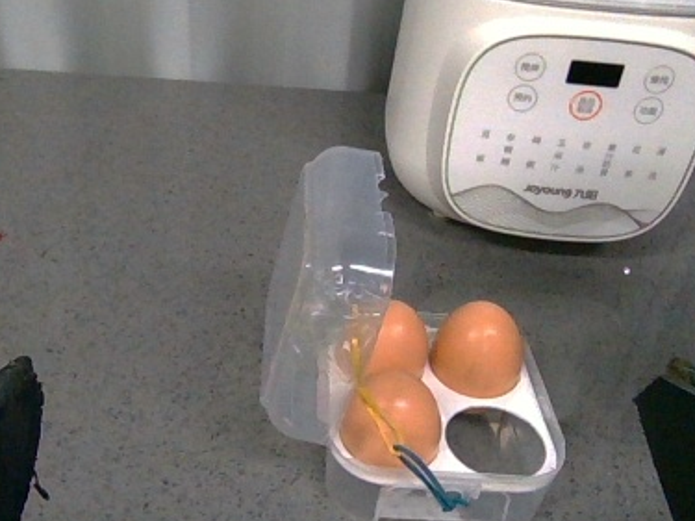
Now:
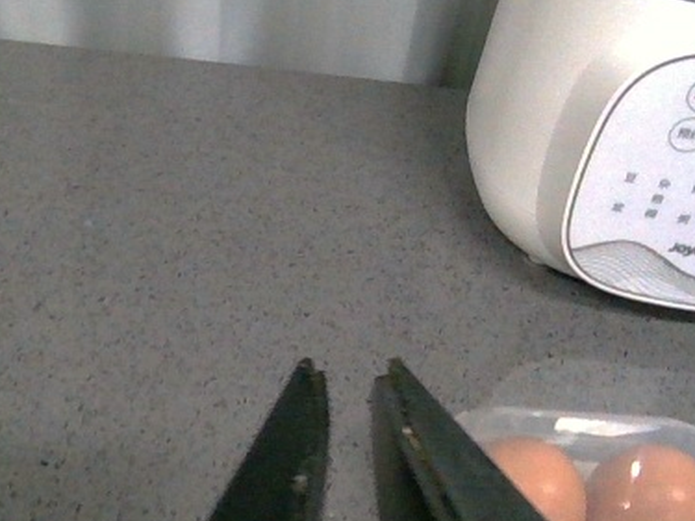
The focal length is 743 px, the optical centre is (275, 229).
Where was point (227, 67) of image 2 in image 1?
[198, 83]
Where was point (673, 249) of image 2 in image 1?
[527, 189]
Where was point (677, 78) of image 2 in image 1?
[506, 55]
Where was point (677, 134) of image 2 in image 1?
[513, 98]
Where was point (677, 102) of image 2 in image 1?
[509, 74]
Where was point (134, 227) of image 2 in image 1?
[118, 200]
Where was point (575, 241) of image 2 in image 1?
[453, 188]
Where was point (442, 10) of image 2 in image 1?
[372, 27]
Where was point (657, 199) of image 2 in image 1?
[507, 149]
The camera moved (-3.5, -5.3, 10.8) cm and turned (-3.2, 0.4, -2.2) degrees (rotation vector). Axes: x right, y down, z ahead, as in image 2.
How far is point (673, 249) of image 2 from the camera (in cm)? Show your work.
Same point in image 1: (527, 189)
Lens distortion: small
Corrected for the turn = (527, 189) rotated by (3.2, -0.4, 2.2) degrees = (524, 157)
Parallax in x = 524 - 673 = -149 px
Pixels from centre = 524 - 275 = 249 px
Depth = (focal length × move right - pixels from centre × move ahead) / parallax = (743 × (-3.5) - 249 × 10.8) / (-149) = (-2600.5 - 2689.2) / (-149) = -5289.7 / (-149) = 35.5 cm
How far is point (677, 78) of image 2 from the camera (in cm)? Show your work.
Same point in image 1: (506, 55)
Lens distortion: small
Corrected for the turn = (506, 55) rotated by (3.2, -0.4, 2.2) degrees = (511, 20)
Parallax in x = 511 - 677 = -166 px
Pixels from centre = 511 - 275 = 236 px
Depth = (focal length × move right - pixels from centre × move ahead) / parallax = (743 × (-3.5) - 236 × 10.8) / (-166) = (-2600.5 - 2548.8) / (-166) = -5149.3 / (-166) = 31.0 cm
